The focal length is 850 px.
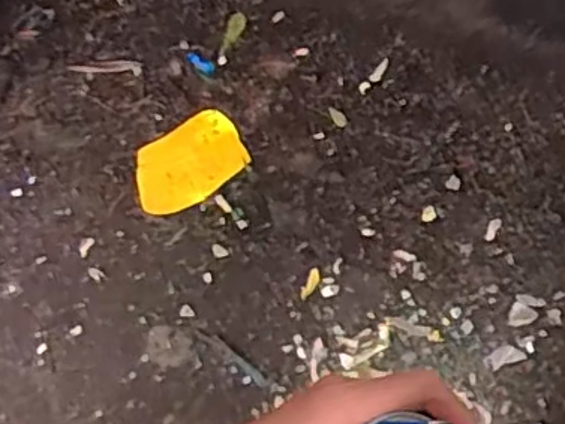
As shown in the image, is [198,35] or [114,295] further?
[198,35]

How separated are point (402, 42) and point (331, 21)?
13.9 cm

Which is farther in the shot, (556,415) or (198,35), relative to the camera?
(198,35)

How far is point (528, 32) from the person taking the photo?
1.552 meters

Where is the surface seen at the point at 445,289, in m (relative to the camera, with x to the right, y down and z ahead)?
(0.280, 0.134, 1.471)

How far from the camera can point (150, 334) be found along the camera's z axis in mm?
1421

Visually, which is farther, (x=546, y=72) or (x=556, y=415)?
(x=546, y=72)

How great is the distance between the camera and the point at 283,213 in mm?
1511

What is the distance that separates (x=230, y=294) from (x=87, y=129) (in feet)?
1.327

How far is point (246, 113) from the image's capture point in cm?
158.3

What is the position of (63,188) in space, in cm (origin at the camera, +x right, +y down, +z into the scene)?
(-38.5, -4.2, 150.0)

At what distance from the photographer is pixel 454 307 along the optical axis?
1.463m

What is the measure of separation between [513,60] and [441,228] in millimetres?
361

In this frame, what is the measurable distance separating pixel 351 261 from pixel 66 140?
0.557 meters

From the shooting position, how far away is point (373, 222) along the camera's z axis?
1.510 m

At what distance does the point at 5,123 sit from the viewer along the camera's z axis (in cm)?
153.9

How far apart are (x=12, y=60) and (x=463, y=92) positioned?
33.65 inches

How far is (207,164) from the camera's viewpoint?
1.538 meters

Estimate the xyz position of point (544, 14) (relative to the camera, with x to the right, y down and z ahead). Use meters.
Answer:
(0.462, -0.348, 1.514)

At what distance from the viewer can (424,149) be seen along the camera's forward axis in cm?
156.9

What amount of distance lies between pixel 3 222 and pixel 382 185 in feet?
2.198
